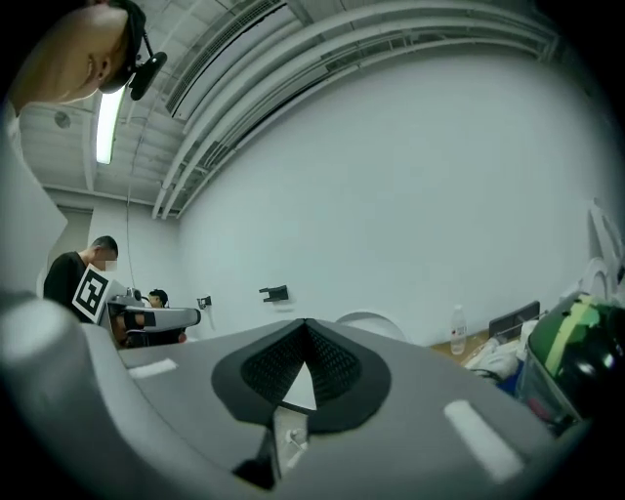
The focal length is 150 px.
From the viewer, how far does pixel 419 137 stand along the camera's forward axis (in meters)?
0.56

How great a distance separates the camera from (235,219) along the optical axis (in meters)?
1.20

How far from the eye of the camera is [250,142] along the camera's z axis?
3.922 feet

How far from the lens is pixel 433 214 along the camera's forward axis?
1.812 feet

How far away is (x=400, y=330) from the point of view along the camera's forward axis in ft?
1.29

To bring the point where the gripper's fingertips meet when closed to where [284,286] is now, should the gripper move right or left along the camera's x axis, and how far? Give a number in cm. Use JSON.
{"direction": "left", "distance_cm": 17.1}

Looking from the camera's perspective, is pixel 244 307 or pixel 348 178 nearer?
pixel 348 178

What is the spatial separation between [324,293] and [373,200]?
0.56m

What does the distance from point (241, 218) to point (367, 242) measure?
1.01 meters

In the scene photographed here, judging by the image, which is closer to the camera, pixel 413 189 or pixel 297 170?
pixel 413 189

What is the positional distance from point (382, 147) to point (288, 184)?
61.6cm

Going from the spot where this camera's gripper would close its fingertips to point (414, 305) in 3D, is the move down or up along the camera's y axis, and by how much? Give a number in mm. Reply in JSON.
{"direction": "down", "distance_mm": 209}

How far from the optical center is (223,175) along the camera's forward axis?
1.38 m

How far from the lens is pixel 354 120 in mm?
732

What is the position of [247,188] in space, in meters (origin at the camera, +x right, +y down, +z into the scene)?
(-0.552, -0.509, 1.148)

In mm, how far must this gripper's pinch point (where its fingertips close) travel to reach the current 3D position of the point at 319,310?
766

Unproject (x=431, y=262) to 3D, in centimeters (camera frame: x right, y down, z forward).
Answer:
(52.8, 6.1, 55.3)

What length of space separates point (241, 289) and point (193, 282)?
1.15 meters

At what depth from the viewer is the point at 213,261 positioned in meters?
1.38

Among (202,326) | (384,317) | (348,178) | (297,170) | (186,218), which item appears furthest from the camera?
(186,218)

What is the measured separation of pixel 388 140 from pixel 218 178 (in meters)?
1.70

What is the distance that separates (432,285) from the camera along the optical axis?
54.4cm

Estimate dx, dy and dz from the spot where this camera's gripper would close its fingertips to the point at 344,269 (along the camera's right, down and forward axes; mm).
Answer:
(172, 53, 645)

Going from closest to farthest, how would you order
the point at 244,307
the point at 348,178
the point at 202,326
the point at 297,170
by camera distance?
the point at 348,178 < the point at 297,170 < the point at 244,307 < the point at 202,326

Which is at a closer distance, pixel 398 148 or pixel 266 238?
pixel 398 148

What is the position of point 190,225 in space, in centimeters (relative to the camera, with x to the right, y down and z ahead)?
(-174.8, -33.9, 176.1)

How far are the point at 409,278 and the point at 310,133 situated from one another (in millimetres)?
1091
